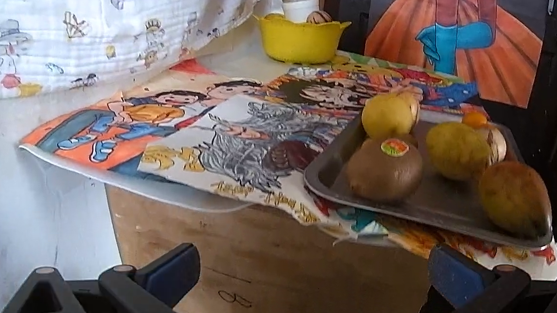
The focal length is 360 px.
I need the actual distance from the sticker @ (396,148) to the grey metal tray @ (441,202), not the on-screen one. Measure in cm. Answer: 7.3
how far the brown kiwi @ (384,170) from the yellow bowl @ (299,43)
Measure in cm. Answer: 55.1
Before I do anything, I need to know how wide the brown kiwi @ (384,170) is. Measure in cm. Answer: 5.7
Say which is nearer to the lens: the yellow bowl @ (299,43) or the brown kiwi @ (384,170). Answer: brown kiwi
